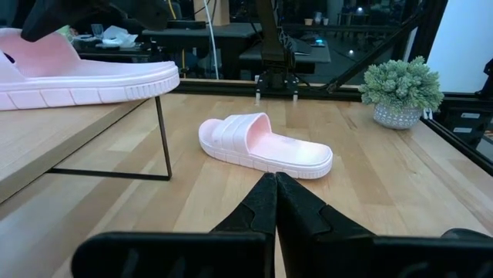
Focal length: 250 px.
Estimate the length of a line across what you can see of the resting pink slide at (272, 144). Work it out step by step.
Actual span ~ 24.2 cm
Edge pixels: (200, 126), (332, 159)
Span in the image = sqrt((332 - 200)**2 + (159 - 126)**2) = 136 px
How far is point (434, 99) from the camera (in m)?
0.491
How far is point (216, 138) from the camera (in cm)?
42.1
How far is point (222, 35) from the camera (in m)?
0.991
